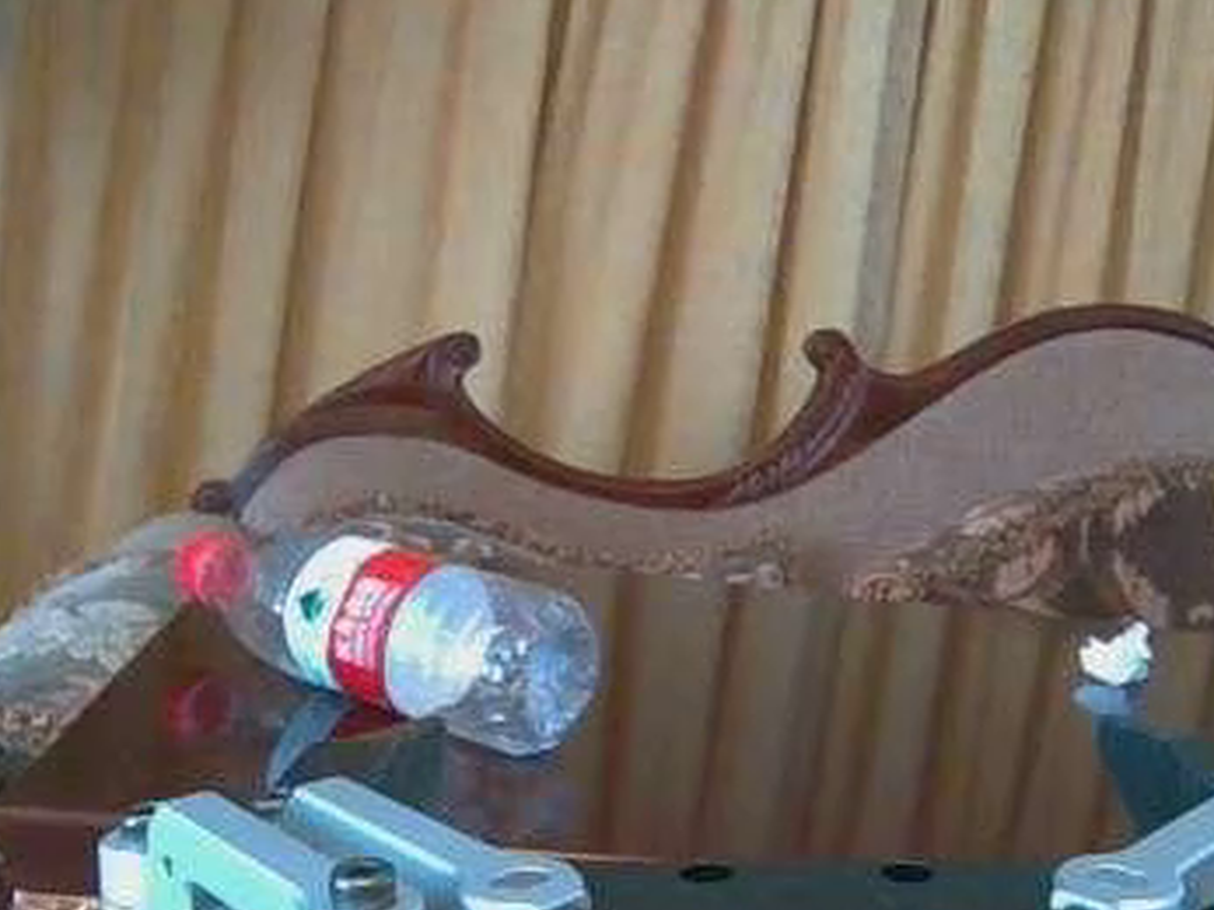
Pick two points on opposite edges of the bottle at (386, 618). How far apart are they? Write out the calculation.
Actual size ≈ 6.0 cm
Opposite edges: (363, 699), (406, 552)
Size in the image = √((406 - 363)² + (699 - 552)²) = 153 px
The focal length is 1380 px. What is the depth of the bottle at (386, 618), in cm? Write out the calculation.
Depth = focal length × actual size / size in the image = 1380 × 6.0 / 153 = 54.1 cm
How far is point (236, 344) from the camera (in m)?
2.488
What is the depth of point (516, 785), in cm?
51.0
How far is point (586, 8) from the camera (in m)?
2.533
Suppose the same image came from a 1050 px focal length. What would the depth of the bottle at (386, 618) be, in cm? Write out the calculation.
Depth = focal length × actual size / size in the image = 1050 × 6.0 / 153 = 41.2 cm
